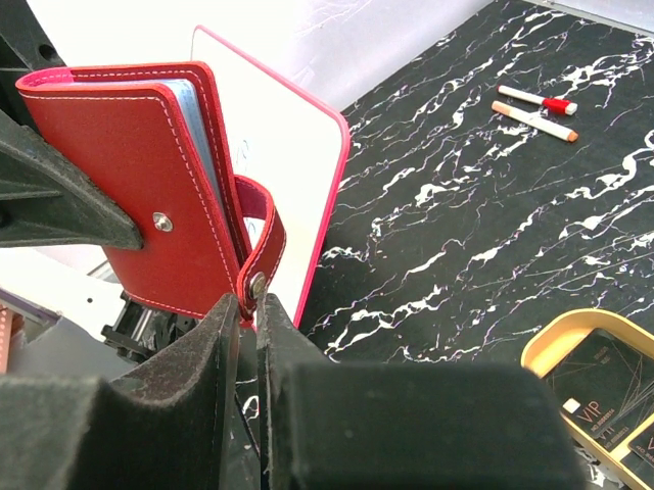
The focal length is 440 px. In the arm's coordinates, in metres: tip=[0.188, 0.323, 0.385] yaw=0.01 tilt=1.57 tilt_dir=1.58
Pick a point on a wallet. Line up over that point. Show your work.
Wallet: at (113, 116)
Going straight down, the gripper lands: below the image
Offset right in the image ≈ -0.014 m
Offset up in the image ≈ 0.037 m
Image right, in the arm's axes = (cos(yaw), sin(yaw)) = (cos(0.01), sin(0.01)) = (1.000, 0.010)
Image up, in the arm's axes = (-sin(yaw), cos(yaw)) = (-0.010, 1.000)
Move = offset right · image right + offset up · image up = -0.014 · (1.000, 0.010) + 0.037 · (-0.010, 1.000) = (-0.014, 0.037) m
Goal = tip + move = (0.188, 0.323) + (-0.014, 0.037) = (0.174, 0.360) m
Distance to move = √((-0.014)² + 0.037²) = 0.040 m
Lined up before the move (within 0.02 m)? 0.040 ≥ 0.02, so no
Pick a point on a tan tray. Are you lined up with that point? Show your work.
Tan tray: at (559, 337)
Going straight down, the gripper lands: below the image
Offset right in the image ≈ 0.140 m
Offset up in the image ≈ 0.116 m
Image right, in the arm's axes = (cos(yaw), sin(yaw)) = (cos(0.01), sin(0.01)) = (1.000, 0.010)
Image up, in the arm's axes = (-sin(yaw), cos(yaw)) = (-0.010, 1.000)
Move = offset right · image right + offset up · image up = 0.140 · (1.000, 0.010) + 0.116 · (-0.010, 1.000) = (0.139, 0.117) m
Goal = tip + move = (0.188, 0.323) + (0.139, 0.117) = (0.327, 0.440) m
Distance to move = √(0.139² + 0.117²) = 0.182 m
Lined up (within 0.02 m)? 0.182 ≥ 0.02, so no
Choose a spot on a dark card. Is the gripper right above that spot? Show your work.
Dark card: at (601, 380)
Going straight down, the gripper lands: below the image
Offset right in the image ≈ 0.156 m
Offset up in the image ≈ 0.071 m
Image right, in the arm's axes = (cos(yaw), sin(yaw)) = (cos(0.01), sin(0.01)) = (1.000, 0.010)
Image up, in the arm's axes = (-sin(yaw), cos(yaw)) = (-0.010, 1.000)
Move = offset right · image right + offset up · image up = 0.156 · (1.000, 0.010) + 0.071 · (-0.010, 1.000) = (0.155, 0.073) m
Goal = tip + move = (0.188, 0.323) + (0.155, 0.073) = (0.343, 0.396) m
Distance to move = √(0.155² + 0.073²) = 0.171 m
Lined up (within 0.02 m)? 0.171 ≥ 0.02, so no
